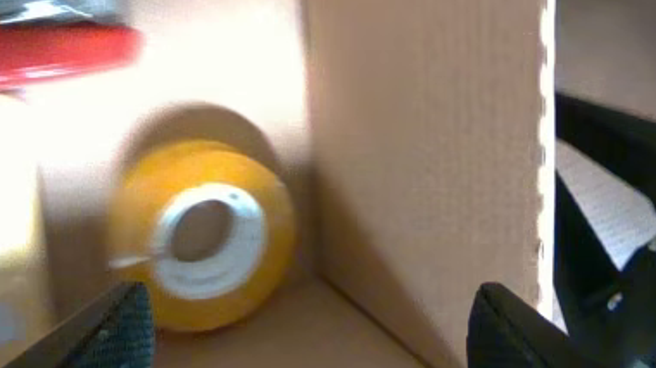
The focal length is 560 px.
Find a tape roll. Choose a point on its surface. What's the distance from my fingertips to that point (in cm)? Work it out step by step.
Where the fingertips would meet: at (301, 311), depth ≈ 9.5 cm
Tape roll: at (208, 291), depth ≈ 17.9 cm
Forward = object depth − fingertip depth = 17.9 − 9.5 = 8.4 cm
Right of the fingertips ≈ -3.1 cm
Down from the fingertips ≈ 2.3 cm
Straight-line distance = √(forward² + right² + down²) = √(8.4² + (-3.1)² + 2.3²) = 9.2 cm
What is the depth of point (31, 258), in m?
0.153
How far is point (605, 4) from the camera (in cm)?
26.2
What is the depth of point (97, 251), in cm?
17.1
